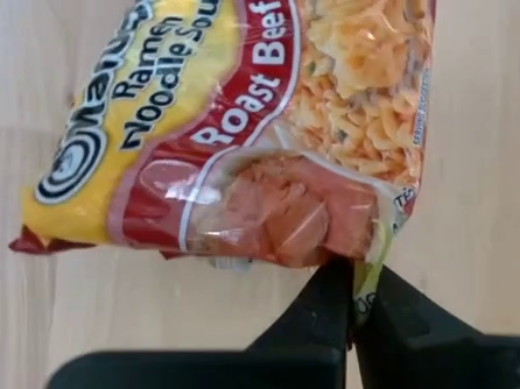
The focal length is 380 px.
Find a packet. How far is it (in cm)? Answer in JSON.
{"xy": [241, 150], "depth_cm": 8.2}
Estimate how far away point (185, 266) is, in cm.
15.2
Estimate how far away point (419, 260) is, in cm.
16.0
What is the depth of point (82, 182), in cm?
8.2
